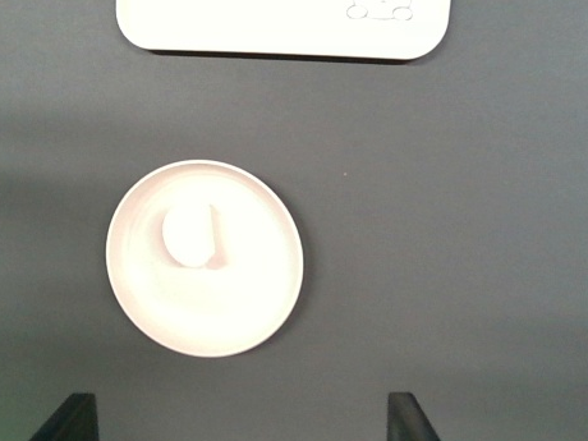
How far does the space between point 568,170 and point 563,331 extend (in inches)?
6.16

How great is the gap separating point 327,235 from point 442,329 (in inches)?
5.84

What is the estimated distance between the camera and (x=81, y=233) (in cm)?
50.7

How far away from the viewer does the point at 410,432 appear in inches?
4.89

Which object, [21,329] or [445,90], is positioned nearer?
[445,90]

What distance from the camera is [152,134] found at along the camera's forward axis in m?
0.488

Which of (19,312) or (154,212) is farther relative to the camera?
(19,312)

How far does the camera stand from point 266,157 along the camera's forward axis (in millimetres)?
486

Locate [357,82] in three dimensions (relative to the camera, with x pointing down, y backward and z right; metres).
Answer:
(-0.129, -0.470, 0.058)

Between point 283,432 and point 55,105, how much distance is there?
416 millimetres

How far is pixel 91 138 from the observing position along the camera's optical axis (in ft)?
1.613

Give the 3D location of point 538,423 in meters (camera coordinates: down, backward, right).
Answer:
(0.207, -0.507, 0.248)

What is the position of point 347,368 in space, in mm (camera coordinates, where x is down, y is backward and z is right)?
(153, -510, 54)

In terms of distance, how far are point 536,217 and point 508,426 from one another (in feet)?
0.707

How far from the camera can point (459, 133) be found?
47.1 centimetres

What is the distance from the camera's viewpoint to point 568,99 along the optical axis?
1.513ft

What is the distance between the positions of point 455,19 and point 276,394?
0.405 meters

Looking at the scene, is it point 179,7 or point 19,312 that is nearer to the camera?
point 179,7

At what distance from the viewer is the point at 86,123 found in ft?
1.606

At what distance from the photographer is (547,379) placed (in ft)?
1.640

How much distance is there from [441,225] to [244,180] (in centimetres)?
19.4
